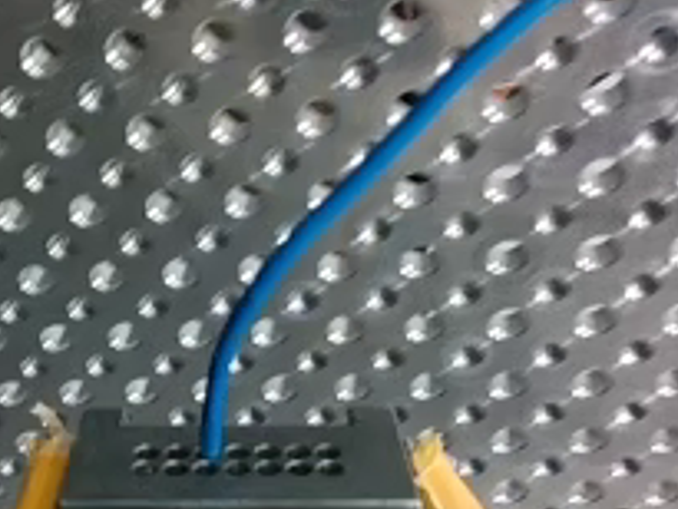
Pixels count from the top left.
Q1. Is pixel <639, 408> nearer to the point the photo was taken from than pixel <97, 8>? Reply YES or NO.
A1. NO

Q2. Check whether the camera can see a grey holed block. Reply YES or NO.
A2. YES

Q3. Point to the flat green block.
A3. no flat green block in this image

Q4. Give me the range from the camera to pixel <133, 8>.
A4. approx. 21.5 centimetres

